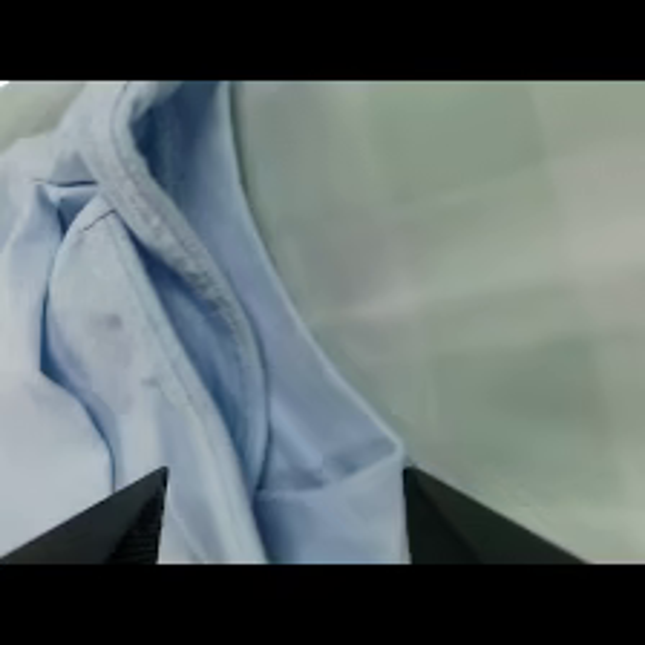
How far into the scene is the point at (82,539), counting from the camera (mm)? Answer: That's 140 millimetres.
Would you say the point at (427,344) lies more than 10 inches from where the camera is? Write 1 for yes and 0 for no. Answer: 0
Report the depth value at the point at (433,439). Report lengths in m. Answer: I'd estimate 0.179 metres.
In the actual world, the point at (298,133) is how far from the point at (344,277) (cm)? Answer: Around 4.5 centimetres, point to point.
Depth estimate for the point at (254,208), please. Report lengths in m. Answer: That's 0.209 metres.
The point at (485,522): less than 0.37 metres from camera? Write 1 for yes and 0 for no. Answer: 1
